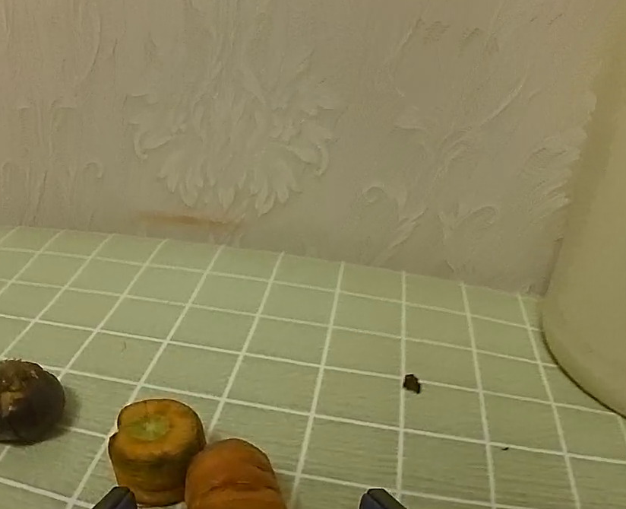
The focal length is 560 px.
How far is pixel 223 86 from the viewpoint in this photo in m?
0.349

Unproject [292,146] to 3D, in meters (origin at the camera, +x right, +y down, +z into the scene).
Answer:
(-0.012, -0.069, 0.360)

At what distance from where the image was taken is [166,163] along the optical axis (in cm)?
37.4

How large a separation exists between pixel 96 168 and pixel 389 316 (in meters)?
0.227

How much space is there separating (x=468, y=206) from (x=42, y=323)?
26.3 centimetres

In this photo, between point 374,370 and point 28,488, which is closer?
point 28,488

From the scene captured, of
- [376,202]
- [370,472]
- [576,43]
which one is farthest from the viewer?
[376,202]

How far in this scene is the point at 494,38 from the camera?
313mm

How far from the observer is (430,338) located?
292mm

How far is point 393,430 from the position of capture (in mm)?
227

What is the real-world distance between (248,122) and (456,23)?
0.144 meters

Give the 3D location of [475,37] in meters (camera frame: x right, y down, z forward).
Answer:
(0.098, -0.132, 0.315)

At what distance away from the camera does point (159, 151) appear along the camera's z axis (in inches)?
14.62

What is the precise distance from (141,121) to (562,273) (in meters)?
0.275

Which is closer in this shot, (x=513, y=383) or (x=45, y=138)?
(x=513, y=383)

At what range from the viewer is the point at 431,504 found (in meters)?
0.193

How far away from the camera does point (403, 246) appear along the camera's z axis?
0.376 meters

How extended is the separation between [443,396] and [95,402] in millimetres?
155

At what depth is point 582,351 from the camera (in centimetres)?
26.3

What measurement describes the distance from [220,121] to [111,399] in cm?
20.0

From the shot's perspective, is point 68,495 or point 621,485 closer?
point 68,495

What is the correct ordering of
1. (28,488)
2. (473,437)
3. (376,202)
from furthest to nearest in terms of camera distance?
1. (376,202)
2. (473,437)
3. (28,488)

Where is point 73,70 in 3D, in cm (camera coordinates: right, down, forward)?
(-15.8, -13.2, 35.2)
